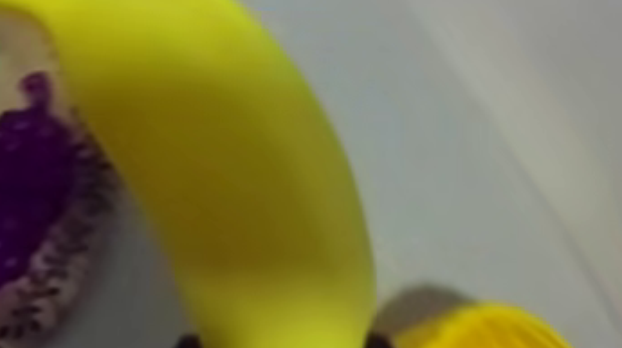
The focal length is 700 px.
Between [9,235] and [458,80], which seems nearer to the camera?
[9,235]

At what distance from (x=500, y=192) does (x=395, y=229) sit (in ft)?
0.312

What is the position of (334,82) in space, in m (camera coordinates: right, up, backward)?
(0.016, 0.063, -0.477)

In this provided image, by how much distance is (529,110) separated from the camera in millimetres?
491

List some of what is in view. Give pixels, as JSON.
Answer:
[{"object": "banana", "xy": [224, 163]}]

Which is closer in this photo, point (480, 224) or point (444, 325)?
point (444, 325)

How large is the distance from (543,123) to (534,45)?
0.201 ft

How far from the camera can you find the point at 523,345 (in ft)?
1.331

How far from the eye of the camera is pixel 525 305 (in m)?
0.498

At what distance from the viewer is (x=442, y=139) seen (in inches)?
19.68

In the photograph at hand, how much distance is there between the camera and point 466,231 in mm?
492

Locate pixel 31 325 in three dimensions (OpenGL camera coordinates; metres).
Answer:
(-0.158, -0.083, -0.367)

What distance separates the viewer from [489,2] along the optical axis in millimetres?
463

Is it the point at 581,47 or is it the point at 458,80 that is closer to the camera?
the point at 581,47

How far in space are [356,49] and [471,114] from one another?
100 millimetres

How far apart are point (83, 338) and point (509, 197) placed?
0.318m

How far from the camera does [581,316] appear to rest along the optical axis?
51.5 centimetres

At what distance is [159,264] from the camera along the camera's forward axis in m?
0.412
